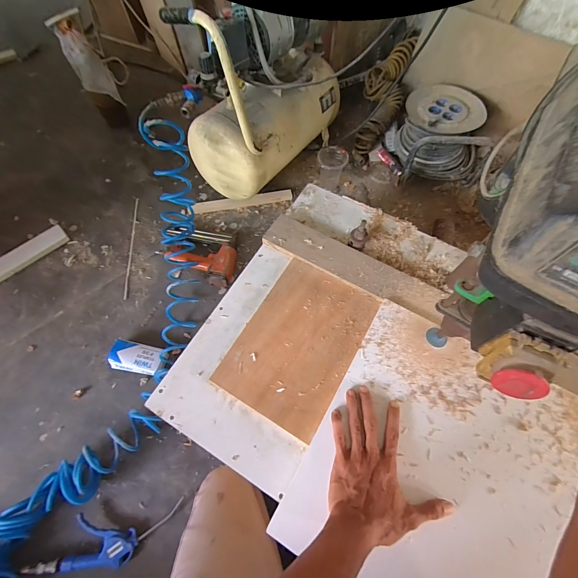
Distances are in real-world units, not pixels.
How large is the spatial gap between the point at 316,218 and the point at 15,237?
87.8 cm

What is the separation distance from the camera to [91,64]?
2.877 feet

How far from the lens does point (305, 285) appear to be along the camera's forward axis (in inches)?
22.95

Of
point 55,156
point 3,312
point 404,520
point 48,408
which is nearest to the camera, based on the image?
point 404,520

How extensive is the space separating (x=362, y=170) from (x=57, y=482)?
3.647 ft

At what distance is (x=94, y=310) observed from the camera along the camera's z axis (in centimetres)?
80.1

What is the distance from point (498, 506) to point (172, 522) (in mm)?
580

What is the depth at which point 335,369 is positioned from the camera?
1.699 feet

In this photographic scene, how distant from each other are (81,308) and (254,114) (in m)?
0.658

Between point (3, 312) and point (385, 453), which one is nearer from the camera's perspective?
point (385, 453)

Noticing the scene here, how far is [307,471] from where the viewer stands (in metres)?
0.440

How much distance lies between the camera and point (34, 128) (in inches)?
39.42

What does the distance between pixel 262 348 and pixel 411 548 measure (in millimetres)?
341

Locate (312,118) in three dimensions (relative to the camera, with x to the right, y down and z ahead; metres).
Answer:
(0.066, -0.487, 0.877)

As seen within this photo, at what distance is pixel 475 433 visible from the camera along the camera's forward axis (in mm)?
459

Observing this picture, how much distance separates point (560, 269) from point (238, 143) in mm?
673

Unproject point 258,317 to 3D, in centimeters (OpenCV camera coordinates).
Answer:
(-5.6, 5.2, 55.8)

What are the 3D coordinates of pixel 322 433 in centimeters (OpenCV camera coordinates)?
(5.1, 21.6, 45.9)

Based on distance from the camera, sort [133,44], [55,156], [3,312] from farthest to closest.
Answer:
[133,44]
[55,156]
[3,312]

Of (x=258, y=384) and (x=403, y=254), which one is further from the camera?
(x=403, y=254)

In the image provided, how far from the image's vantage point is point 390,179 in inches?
39.14

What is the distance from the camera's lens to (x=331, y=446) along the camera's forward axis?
0.447 metres

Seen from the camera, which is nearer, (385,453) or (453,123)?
(385,453)
